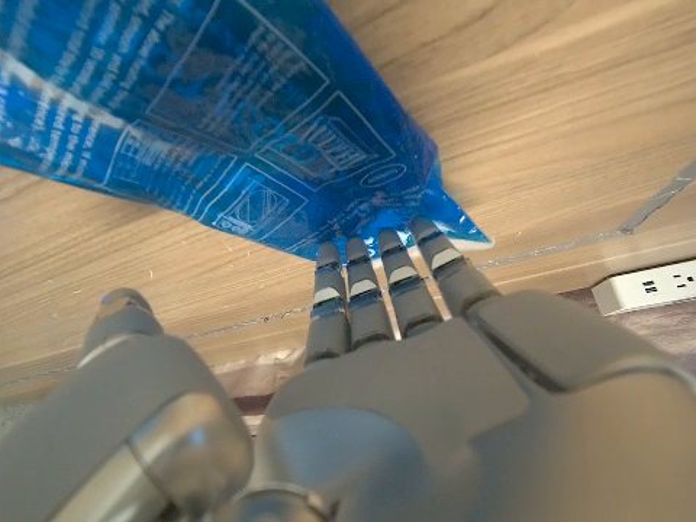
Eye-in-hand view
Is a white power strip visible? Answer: yes
